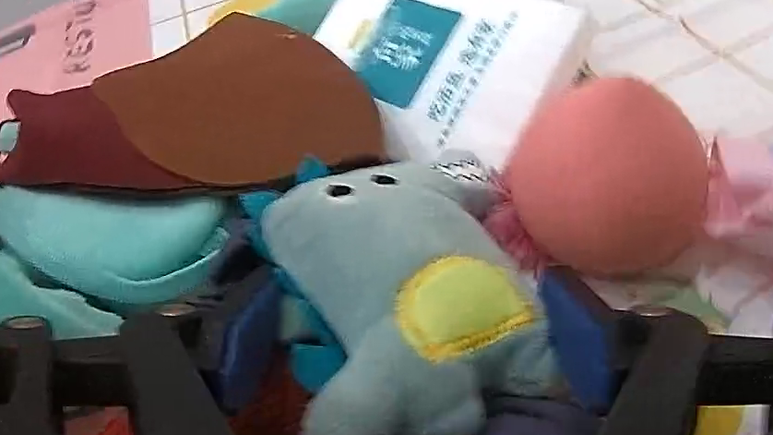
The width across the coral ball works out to 5.4 centimeters.
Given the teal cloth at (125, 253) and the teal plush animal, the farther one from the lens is the teal cloth.
